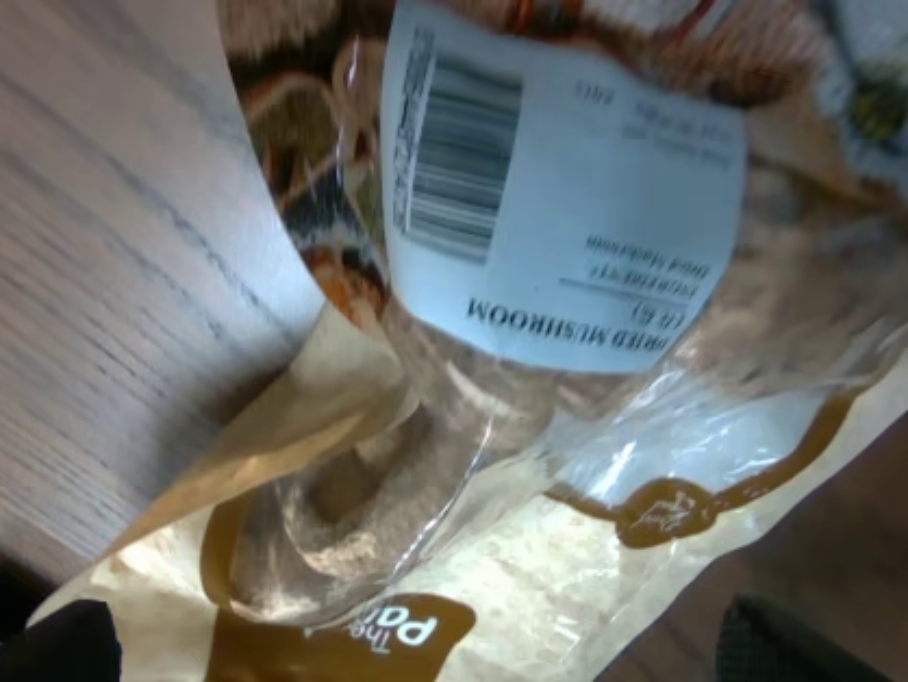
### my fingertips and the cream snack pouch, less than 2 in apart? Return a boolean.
False

